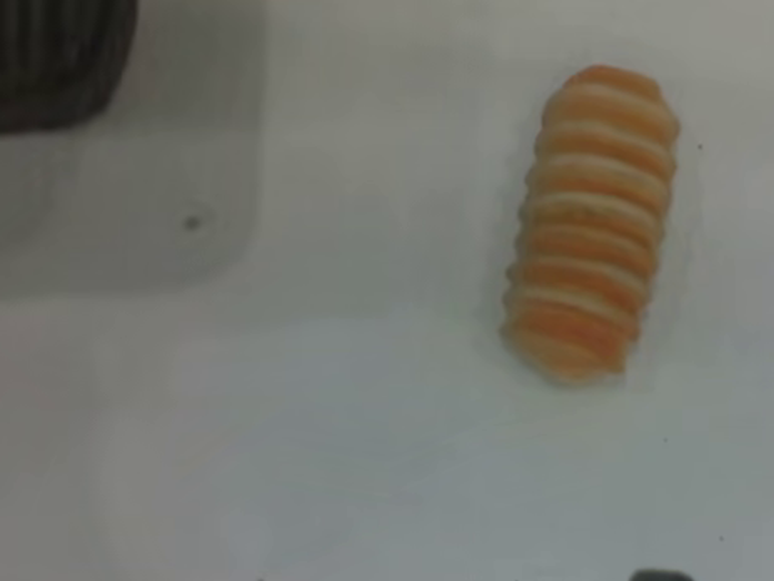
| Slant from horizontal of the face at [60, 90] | 75° |
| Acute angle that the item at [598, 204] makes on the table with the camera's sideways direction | 77° |
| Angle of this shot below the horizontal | 65° |
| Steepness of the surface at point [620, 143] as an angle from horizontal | 10° |
